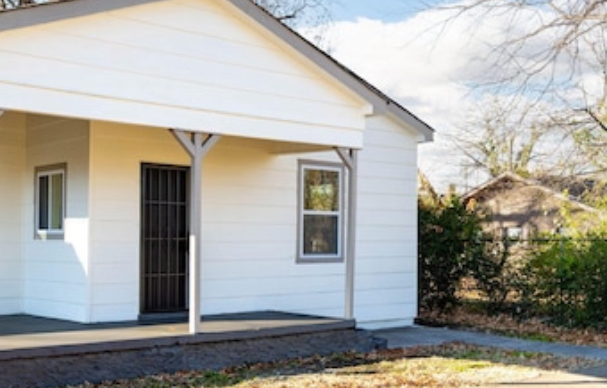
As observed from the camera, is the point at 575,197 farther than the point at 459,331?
Yes

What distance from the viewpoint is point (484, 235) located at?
15.1 metres

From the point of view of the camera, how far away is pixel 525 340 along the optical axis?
1200 cm

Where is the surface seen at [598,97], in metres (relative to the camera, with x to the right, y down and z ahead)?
(4.98, -1.63, 13.94)

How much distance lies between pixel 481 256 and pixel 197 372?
743 cm

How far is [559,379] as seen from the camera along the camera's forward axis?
28.9 feet

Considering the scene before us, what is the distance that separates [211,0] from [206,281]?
12.4ft

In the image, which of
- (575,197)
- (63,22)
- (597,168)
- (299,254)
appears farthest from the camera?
(575,197)

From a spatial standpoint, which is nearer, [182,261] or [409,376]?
[409,376]

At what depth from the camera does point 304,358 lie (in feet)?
33.3

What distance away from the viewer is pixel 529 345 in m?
11.4

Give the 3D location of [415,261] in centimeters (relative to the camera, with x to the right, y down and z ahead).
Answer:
(188, 114, 1395)

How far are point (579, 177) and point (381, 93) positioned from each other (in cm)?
603

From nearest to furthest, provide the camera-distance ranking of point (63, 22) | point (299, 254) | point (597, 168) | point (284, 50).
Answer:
point (63, 22) → point (284, 50) → point (299, 254) → point (597, 168)

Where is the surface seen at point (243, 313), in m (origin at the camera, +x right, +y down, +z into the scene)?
(-0.82, 1.63, 11.27)

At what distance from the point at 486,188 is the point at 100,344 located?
29.4 meters

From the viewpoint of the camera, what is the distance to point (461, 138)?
3880 cm

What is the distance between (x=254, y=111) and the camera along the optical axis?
9704mm

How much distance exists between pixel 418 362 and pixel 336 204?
11.6 feet

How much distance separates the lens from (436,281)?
15152 millimetres

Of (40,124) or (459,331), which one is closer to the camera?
(40,124)

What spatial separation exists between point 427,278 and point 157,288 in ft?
20.1

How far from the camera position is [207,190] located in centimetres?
1111
